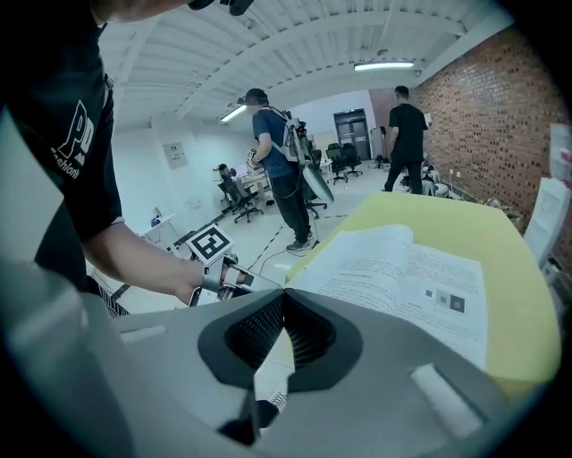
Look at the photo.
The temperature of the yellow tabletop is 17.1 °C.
1. So which is further, point x=281, y=145 or the book at x=403, y=274?
Point x=281, y=145
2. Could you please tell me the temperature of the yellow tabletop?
The temperature of the yellow tabletop is 17.1 °C.
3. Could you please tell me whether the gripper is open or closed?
The gripper appears to be closed.
4. camera to point x=350, y=182 distance pls
In feet, please.
11.2 feet
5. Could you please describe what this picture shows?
A wide-angle gripper camera view shows an open book on a yellow surface, a person's arm beside a device with a black-and-white square marker, and two people standing in a large room with office chairs and a brick wall.
